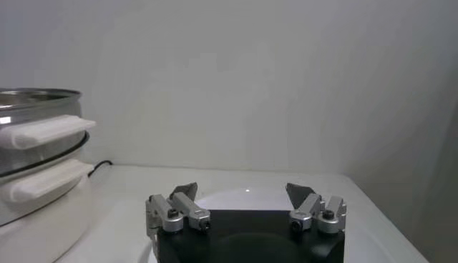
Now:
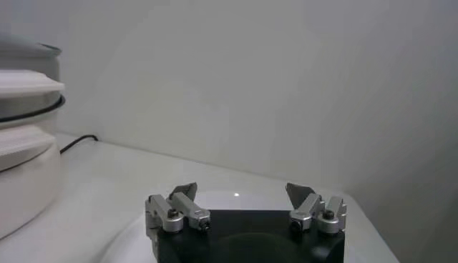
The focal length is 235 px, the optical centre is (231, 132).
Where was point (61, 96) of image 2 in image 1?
[85, 132]
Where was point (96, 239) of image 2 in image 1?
[137, 246]
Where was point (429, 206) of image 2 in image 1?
[417, 174]
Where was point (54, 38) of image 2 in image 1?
[60, 79]
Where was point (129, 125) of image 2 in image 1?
[139, 146]
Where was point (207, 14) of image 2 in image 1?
[194, 38]
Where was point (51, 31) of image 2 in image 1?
[57, 73]
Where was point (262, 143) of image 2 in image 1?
[261, 143]
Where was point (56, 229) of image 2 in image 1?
[101, 242]
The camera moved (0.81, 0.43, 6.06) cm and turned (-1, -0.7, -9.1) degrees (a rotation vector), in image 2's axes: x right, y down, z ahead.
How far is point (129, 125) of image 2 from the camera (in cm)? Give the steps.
Match in image 1: (139, 146)
Lens distortion: small
With the camera's turn undone = (139, 146) rotated by (1, 0.7, 9.1) degrees = (142, 127)
Shift in x = 142 - 129 = 13 px
Pixels from centre = 142 - 231 = -89 px
Depth = (focal length * move right - pixels from centre * move ahead) / shift = (235 * 0.81 - (-89) * 6.06) / 13 = (190.35 - (-539.34)) / 13 = 729.69 / 13 = 56.1 cm
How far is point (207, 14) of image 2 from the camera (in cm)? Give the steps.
Match in image 1: (194, 38)
Lens distortion: small
With the camera's turn undone = (194, 38) rotated by (1, 0.7, 9.1) degrees = (212, 29)
Shift in y = 29 - 14 = 15 px
Pixels from centre = 29 - 132 = -103 px
Depth = (focal length * move down - pixels from centre * move ahead) / shift = (235 * 0.43 - (-103) * 6.06) / 15 = (101.05 - (-624.18)) / 15 = 725.23 / 15 = 48.3 cm
